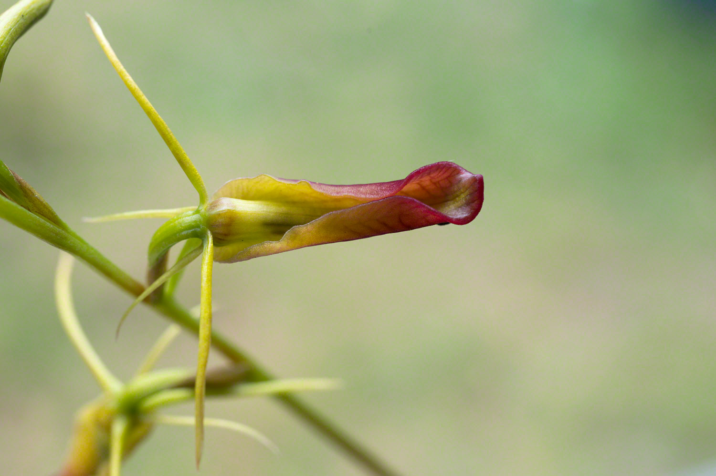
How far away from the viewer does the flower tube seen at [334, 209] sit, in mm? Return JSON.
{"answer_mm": 88}
